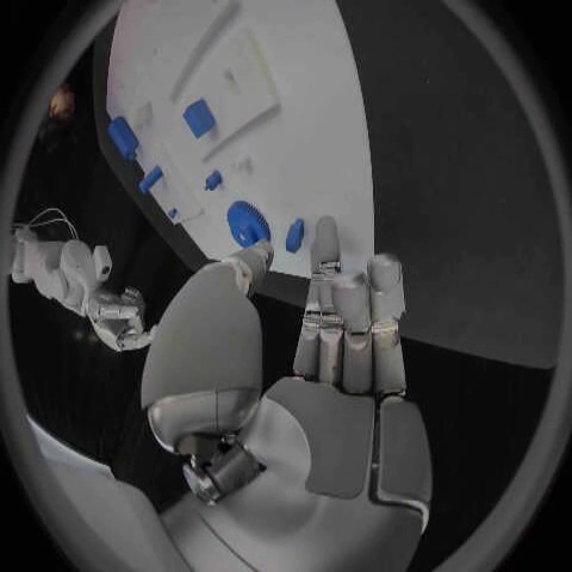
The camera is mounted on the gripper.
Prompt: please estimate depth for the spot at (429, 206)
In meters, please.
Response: roughly 0.091 meters

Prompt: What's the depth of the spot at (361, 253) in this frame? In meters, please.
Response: roughly 0.154 meters

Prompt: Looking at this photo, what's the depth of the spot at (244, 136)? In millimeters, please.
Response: roughly 113 millimeters

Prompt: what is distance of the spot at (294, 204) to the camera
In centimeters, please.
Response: roughly 14.9 centimeters

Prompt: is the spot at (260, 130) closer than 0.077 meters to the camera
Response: no

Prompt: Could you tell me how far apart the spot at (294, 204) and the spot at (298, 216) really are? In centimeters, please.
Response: roughly 1.2 centimeters

